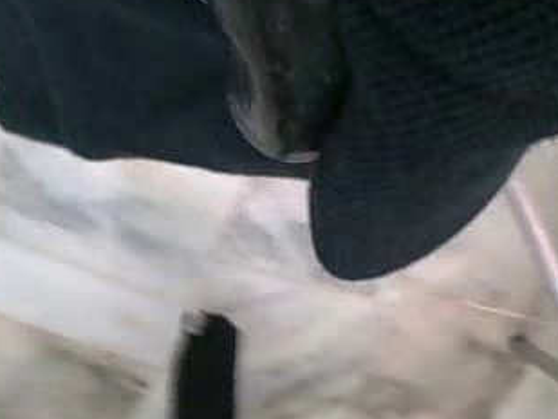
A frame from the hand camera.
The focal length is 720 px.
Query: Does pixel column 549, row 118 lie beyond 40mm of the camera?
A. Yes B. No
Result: A. Yes
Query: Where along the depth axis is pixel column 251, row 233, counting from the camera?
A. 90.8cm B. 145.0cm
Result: A. 90.8cm
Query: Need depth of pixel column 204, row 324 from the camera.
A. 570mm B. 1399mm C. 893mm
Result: C. 893mm
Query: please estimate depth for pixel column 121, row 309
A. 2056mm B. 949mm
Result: B. 949mm
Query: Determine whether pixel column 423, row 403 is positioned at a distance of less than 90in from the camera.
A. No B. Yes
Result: B. Yes
